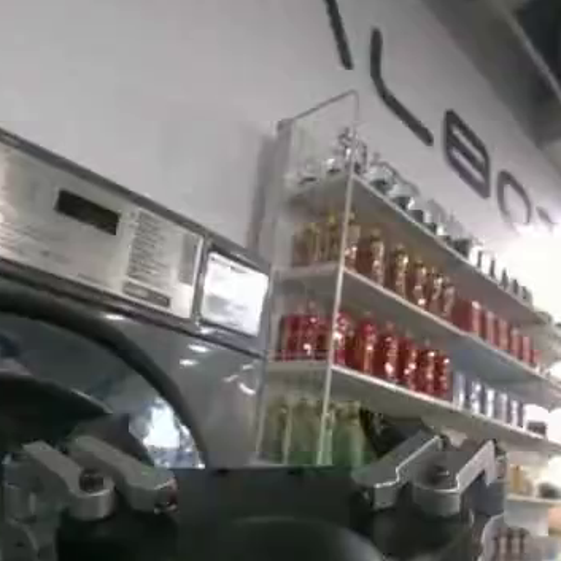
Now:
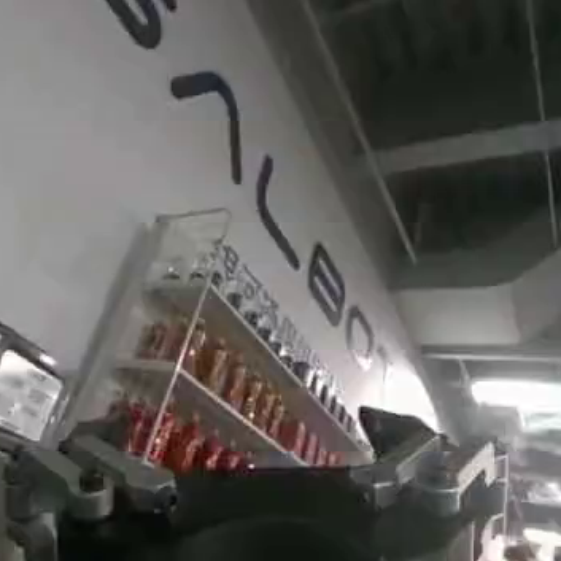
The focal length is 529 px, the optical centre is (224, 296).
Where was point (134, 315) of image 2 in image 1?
[280, 227]
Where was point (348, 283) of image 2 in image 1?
[491, 146]
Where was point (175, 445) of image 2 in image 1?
[353, 343]
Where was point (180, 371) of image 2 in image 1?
[344, 270]
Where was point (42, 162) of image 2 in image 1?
[158, 98]
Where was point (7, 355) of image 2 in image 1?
[211, 257]
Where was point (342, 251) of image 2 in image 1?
[477, 113]
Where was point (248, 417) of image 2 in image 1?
[419, 304]
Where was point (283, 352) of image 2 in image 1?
[441, 232]
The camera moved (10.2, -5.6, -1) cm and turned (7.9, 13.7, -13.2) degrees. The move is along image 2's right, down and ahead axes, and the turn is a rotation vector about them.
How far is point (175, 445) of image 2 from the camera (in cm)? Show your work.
Same point in image 1: (353, 343)
Lens distortion: small
Without the rotation = (353, 343) rotated by (-7.9, -13.7, 13.2) degrees = (204, 429)
Shift in x = 204 - 175 = 29 px
Pixels from centre = 204 - 224 = -20 px
Depth = (focal length * move right - pixels from centre * move ahead) / shift = (529 * 10.2 - (-20) * (-1)) / 29 = (5395.8 - 20) / 29 = 5375.8 / 29 = 185.4 cm
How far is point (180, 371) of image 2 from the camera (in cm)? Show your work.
Same point in image 1: (344, 270)
Lens distortion: small
Without the rotation = (344, 270) rotated by (-7.9, -13.7, 13.2) degrees = (211, 356)
Shift in x = 211 - 180 = 31 px
Pixels from centre = 211 - 224 = -13 px
Depth = (focal length * move right - pixels from centre * move ahead) / shift = (529 * 10.2 - (-13) * (-1)) / 31 = (5395.8 - 13) / 31 = 5382.8 / 31 = 173.6 cm
